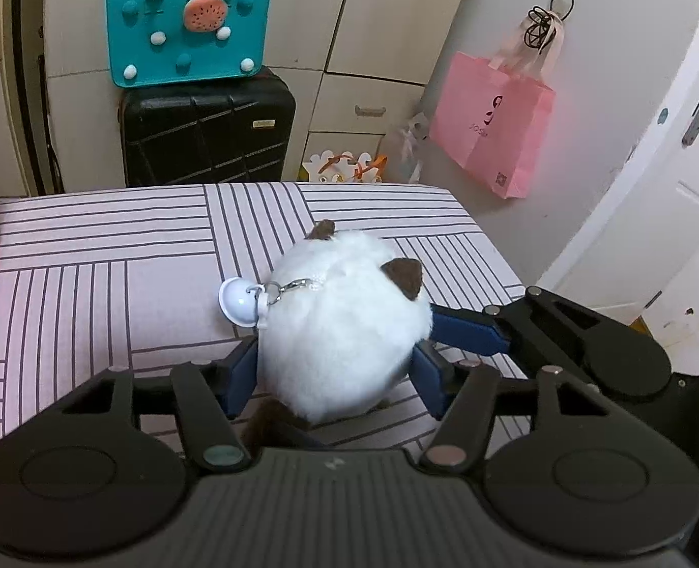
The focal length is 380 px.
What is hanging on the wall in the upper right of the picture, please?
A pink bag
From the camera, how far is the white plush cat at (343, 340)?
13.1 centimetres from the camera.
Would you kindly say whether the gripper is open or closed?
Partly open, closed around an object
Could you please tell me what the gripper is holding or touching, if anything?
A white plush toy with brown ears
